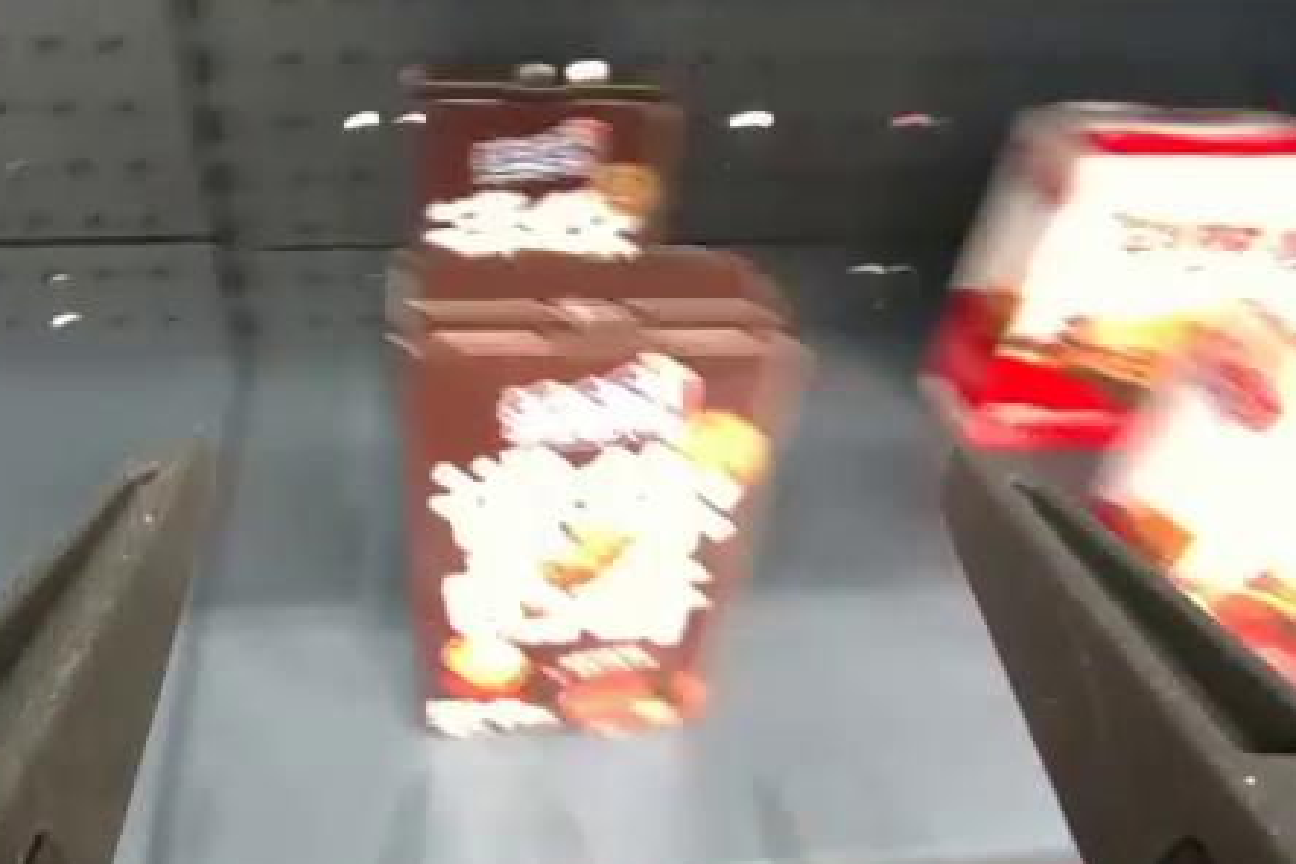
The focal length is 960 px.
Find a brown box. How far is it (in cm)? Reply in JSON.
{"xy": [599, 375], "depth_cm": 22.5}
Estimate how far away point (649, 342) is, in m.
0.222
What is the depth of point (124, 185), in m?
0.482
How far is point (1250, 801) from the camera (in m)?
0.071
